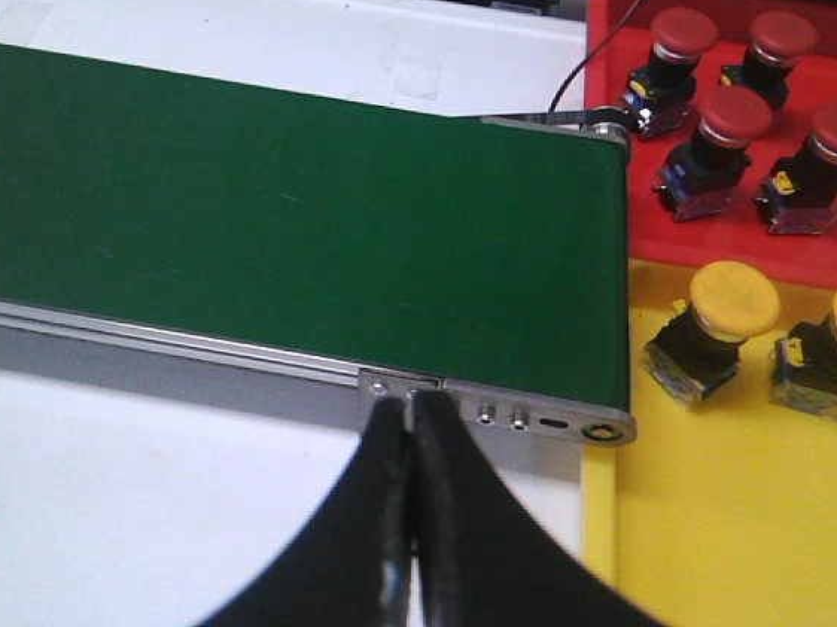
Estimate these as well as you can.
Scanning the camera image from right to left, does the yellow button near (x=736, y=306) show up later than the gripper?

no

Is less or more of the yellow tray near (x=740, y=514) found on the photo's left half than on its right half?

less

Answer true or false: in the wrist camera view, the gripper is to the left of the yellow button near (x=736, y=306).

true

